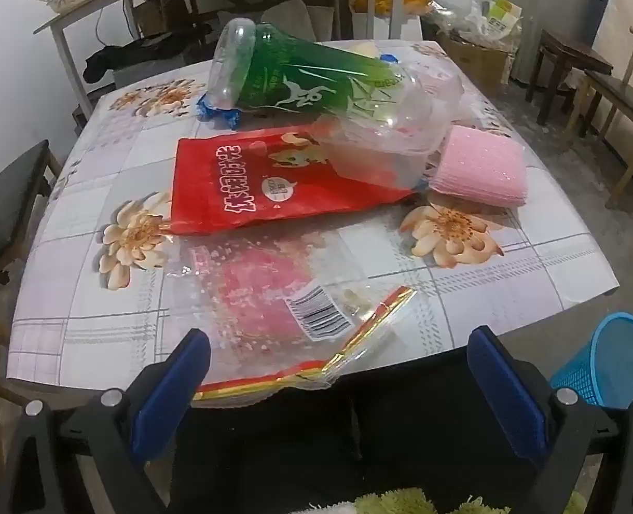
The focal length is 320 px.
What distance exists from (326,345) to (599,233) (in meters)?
1.172

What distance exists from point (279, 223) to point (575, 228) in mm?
279

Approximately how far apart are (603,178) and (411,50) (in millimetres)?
1178

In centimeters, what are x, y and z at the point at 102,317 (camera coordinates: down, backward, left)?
(5.1, -21.9, 17.9)

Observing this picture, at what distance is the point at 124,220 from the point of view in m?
0.284

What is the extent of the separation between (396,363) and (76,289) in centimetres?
28.3

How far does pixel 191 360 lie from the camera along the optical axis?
0.094 meters

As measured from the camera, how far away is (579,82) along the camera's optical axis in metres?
0.894

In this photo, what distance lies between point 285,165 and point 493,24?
1.925 meters

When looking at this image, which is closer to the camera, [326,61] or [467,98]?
[326,61]

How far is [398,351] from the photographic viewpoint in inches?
7.62

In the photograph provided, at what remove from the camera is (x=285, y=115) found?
1.210ft

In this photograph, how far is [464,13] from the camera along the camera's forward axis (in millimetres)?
1166

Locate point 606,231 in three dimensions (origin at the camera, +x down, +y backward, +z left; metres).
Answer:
(-0.082, -0.796, -1.044)

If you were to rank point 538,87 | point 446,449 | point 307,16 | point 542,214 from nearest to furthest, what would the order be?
point 446,449, point 542,214, point 307,16, point 538,87

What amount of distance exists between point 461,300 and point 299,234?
131 mm

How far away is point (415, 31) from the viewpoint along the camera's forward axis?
4.396ft

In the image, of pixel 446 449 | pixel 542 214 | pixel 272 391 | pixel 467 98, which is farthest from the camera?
pixel 467 98

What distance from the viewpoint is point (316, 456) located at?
20.1 cm

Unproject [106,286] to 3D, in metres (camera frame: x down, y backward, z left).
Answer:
(0.027, -0.237, 0.186)

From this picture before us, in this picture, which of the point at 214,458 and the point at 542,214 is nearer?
the point at 214,458

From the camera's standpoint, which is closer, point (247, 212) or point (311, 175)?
point (247, 212)

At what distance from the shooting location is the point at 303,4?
108.1cm
